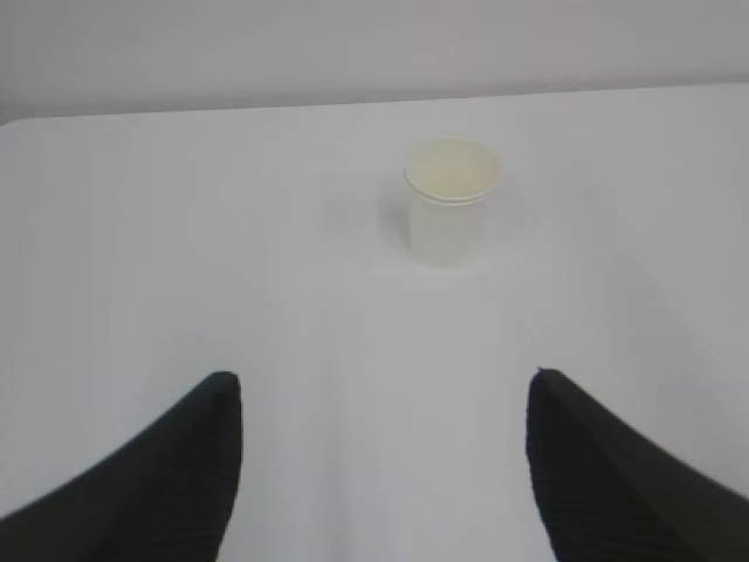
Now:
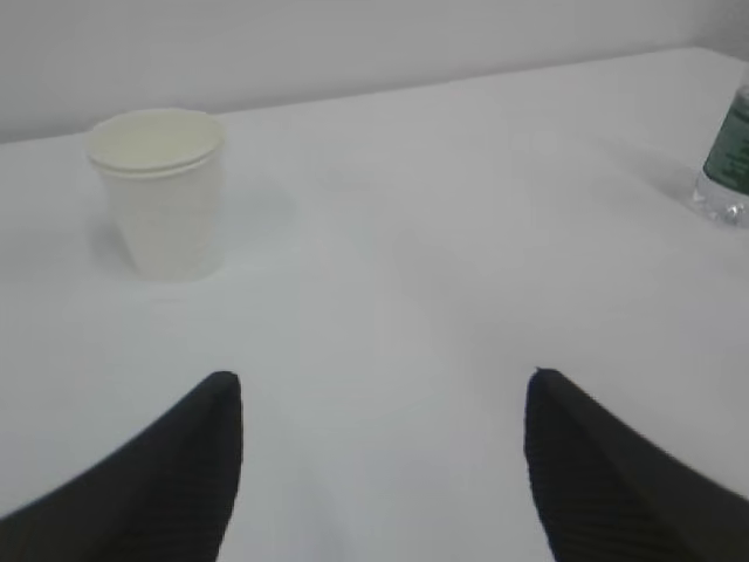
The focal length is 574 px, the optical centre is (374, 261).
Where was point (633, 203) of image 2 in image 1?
out of view
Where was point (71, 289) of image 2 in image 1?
[366, 255]
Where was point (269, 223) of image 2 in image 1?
[509, 227]
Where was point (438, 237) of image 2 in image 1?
[651, 274]
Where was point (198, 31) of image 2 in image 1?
[481, 27]
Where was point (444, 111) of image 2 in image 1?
[691, 129]
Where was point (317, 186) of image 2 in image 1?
[554, 197]
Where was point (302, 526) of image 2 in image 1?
[507, 479]
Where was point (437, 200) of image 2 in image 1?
[659, 234]
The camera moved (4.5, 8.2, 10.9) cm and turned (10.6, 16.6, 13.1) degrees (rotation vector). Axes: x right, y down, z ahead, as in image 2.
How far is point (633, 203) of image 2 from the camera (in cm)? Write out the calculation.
Same point in image 1: out of view, so can't triangulate
Depth by eye ~ 44.2 cm
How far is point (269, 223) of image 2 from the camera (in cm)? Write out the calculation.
Same point in image 1: (509, 227)
Lens distortion: small
Without the rotation = (509, 227) rotated by (-10.6, -16.6, -13.1) degrees = (343, 323)
Disparity in y = 323 - 223 = 100 px
Pixels from centre = 323 - 261 = 62 px
Depth = (focal length * move down - pixels from centre * move ahead) / disparity = (574 * 8.2 - 62 * 10.9) / 100 = (4706.8 - 675.8) / 100 = 4031 / 100 = 40.3 cm
